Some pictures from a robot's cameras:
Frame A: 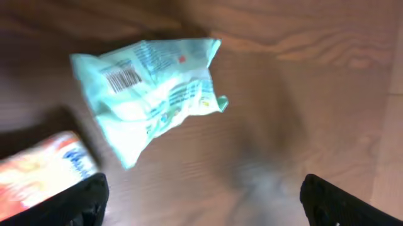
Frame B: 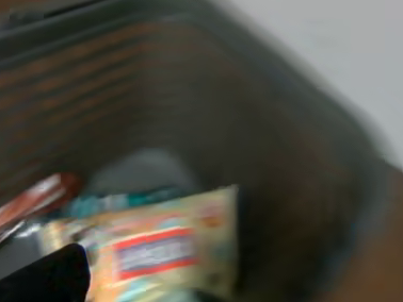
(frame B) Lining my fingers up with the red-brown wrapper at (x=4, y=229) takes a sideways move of 268 mm to the left.
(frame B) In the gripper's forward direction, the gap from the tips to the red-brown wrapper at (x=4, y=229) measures 222 mm.
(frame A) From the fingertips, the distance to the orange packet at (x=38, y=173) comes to 108 mm.
